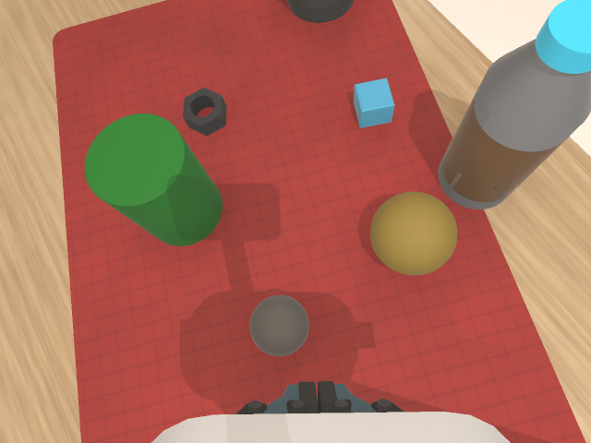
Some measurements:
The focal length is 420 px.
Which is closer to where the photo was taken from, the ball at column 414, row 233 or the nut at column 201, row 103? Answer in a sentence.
Between the ball at column 414, row 233 and the nut at column 201, row 103, the one closer to the camera is the ball.
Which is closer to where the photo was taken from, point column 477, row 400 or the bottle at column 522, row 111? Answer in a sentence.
Between point column 477, row 400 and the bottle at column 522, row 111, the one closer to the camera is the bottle at column 522, row 111.
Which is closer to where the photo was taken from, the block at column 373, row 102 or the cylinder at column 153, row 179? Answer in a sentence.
Between the block at column 373, row 102 and the cylinder at column 153, row 179, the one closer to the camera is the cylinder.
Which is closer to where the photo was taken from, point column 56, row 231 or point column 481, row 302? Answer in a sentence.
Between point column 56, row 231 and point column 481, row 302, the one closer to the camera is point column 481, row 302.
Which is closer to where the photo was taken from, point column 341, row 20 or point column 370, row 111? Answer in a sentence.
Between point column 341, row 20 and point column 370, row 111, the one closer to the camera is point column 370, row 111.
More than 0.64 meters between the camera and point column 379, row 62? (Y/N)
N
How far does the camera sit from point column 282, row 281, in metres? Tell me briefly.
The depth of point column 282, row 281 is 0.312 meters.
